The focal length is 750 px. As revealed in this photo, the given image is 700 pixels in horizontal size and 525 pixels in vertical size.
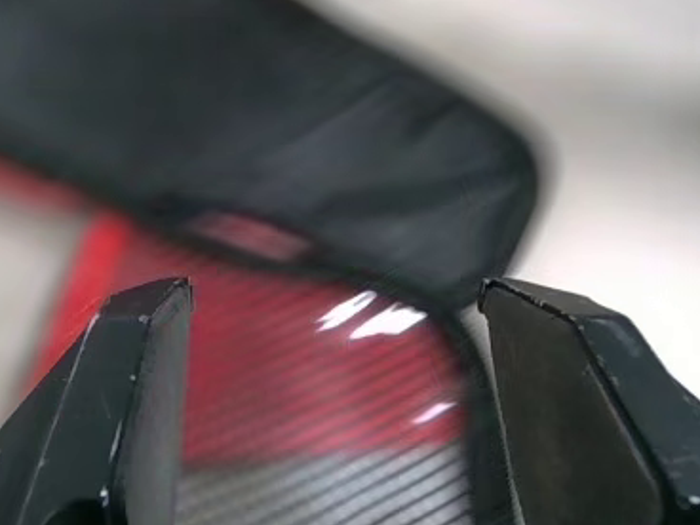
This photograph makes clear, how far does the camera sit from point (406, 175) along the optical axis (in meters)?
0.26

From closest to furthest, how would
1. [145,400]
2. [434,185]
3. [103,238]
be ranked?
[145,400], [103,238], [434,185]

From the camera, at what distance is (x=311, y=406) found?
0.628 ft

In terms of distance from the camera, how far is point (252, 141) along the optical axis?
0.26m

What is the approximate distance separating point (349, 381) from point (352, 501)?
0.03 metres

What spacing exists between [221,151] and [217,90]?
0.125 feet

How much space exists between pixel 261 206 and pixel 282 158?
2.9 cm

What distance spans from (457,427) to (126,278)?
9.6 cm

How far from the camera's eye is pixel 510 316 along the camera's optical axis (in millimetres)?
100

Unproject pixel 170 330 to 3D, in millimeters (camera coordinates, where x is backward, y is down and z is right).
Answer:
(-84, 8, -20)

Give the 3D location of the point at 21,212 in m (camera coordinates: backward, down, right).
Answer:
(-0.222, -0.015, -0.101)

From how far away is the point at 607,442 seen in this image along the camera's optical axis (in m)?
0.07

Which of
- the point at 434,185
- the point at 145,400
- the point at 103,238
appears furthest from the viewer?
the point at 434,185

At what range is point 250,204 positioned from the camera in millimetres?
232

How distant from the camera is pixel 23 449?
6.4 cm

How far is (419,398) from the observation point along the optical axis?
20.0 cm

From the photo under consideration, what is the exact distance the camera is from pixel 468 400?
0.20m

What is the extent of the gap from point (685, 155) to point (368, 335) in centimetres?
17.4

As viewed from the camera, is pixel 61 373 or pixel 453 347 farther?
pixel 453 347

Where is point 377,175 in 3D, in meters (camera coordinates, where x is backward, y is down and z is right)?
(-0.258, -0.030, 0.009)

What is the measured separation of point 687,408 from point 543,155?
0.22 metres

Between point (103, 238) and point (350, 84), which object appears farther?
point (350, 84)

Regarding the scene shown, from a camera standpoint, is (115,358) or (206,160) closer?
(115,358)
